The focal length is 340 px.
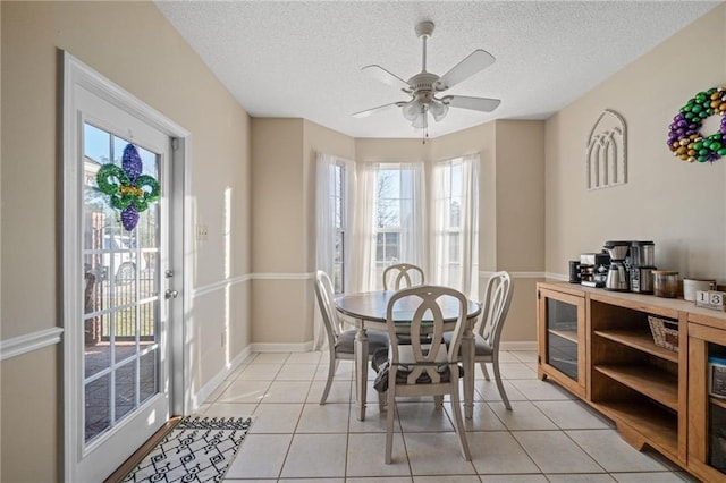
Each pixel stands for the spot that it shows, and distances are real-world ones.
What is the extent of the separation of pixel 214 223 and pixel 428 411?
228 centimetres

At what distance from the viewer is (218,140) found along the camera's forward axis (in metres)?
2.96

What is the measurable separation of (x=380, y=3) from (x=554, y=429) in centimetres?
291

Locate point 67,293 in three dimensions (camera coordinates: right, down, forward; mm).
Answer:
(-1218, 213, 1391)

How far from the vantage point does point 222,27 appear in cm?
221

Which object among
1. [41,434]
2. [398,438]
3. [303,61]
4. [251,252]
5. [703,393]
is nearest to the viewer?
[41,434]

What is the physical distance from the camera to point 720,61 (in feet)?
6.67

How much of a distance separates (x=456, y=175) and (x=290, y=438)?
133 inches

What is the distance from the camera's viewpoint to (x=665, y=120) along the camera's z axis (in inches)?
93.5

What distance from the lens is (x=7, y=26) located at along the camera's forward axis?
1168 mm

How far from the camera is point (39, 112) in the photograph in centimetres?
129

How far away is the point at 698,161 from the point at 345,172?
10.5ft

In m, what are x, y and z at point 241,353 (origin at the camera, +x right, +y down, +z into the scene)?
(-1.26, 1.16, 3.49)

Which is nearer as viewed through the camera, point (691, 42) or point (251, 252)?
point (691, 42)

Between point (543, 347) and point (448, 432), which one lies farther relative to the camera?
point (543, 347)

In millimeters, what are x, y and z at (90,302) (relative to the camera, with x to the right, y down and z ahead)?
(-1339, 298, 1656)

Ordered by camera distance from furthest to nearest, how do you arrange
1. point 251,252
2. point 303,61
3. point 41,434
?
point 251,252 → point 303,61 → point 41,434

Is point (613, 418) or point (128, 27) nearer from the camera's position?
point (128, 27)

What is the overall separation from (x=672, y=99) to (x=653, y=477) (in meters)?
2.38

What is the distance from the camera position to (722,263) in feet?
6.63

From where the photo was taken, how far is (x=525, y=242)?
3.86 meters

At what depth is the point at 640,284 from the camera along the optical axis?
7.55 feet

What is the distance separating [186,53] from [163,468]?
104 inches
